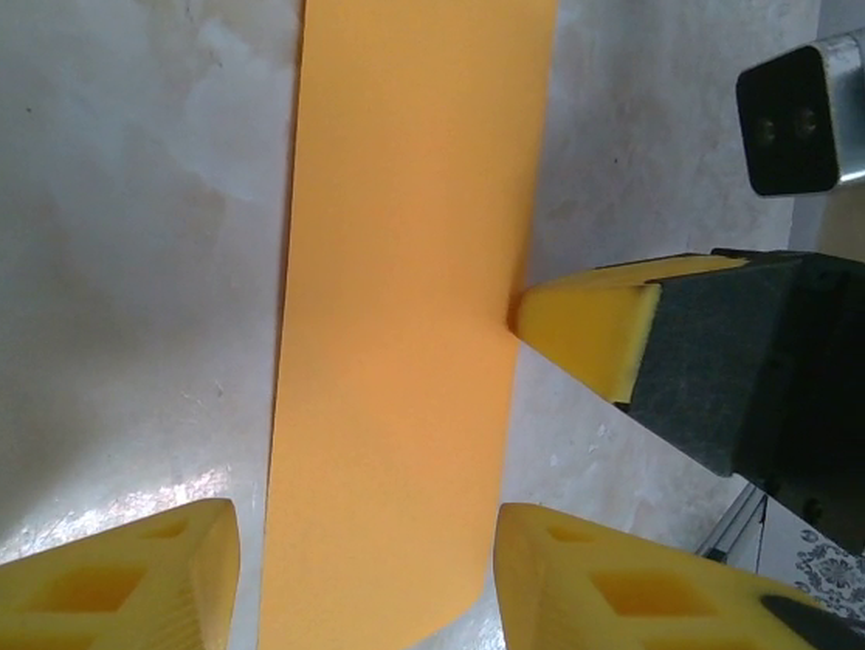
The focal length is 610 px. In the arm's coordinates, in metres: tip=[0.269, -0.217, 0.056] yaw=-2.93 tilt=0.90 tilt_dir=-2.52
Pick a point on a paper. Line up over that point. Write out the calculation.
Paper: pixel (403, 320)
Spot straight below the gripper: (206, 461)
Gap right in the picture ≈ 0.060 m
Gap up in the picture ≈ 0.022 m
Picture right, in the arm's axes = (cos(yaw), sin(yaw)) = (cos(-2.93), sin(-2.93)) = (-0.978, -0.210)
Picture up, in the arm's axes = (-sin(yaw), cos(yaw)) = (0.210, -0.978)
Move = gap right × picture right + gap up × picture up = 0.060 × (-0.978, -0.210) + 0.022 × (0.210, -0.978) = (-0.054, -0.034) m
New position = tip + move = (0.269, -0.217) + (-0.054, -0.034) = (0.215, -0.251) m
Length of the move = √((-0.054)² + (-0.034)²) = 0.064 m
Lined up before the move (within 0.02 m)? 0.064 ≥ 0.02, so no
